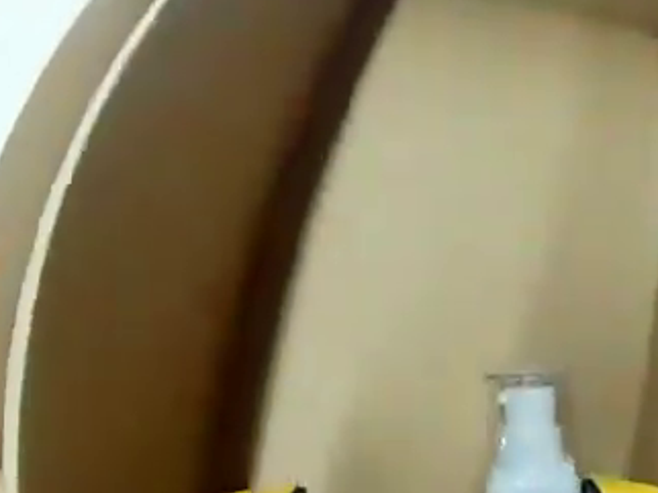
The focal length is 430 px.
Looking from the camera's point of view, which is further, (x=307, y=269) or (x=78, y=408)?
(x=307, y=269)

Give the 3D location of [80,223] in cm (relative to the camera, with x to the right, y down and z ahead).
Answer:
(-5.7, -0.7, 8.6)

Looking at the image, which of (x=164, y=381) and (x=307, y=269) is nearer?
(x=164, y=381)

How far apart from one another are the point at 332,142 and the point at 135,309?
0.322 feet

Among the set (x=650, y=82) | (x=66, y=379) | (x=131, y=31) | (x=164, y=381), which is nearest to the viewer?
(x=66, y=379)

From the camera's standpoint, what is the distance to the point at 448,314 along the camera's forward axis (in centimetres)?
13.7

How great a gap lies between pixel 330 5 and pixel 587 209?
0.437 feet

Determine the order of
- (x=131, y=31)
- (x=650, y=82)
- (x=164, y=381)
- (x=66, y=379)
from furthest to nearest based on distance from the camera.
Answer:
1. (x=131, y=31)
2. (x=650, y=82)
3. (x=164, y=381)
4. (x=66, y=379)

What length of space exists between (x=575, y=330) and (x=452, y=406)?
0.160 feet

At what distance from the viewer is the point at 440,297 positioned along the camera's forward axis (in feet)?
0.46

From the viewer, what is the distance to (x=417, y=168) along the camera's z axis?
0.15 m

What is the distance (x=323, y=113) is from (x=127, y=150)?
0.314 feet

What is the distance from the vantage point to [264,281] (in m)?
0.16

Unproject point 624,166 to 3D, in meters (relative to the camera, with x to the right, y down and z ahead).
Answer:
(0.108, -0.034, 0.134)

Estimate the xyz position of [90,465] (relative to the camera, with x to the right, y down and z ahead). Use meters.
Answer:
(-0.066, 0.052, 0.090)

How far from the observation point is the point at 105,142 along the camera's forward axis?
88mm

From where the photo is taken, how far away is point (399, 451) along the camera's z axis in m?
0.13

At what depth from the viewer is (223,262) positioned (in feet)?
0.47

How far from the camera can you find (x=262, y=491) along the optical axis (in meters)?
0.14

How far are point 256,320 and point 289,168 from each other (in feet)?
0.19

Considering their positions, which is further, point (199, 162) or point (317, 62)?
point (317, 62)

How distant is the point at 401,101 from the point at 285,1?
6.2cm

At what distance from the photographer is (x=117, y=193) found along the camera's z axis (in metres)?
0.10
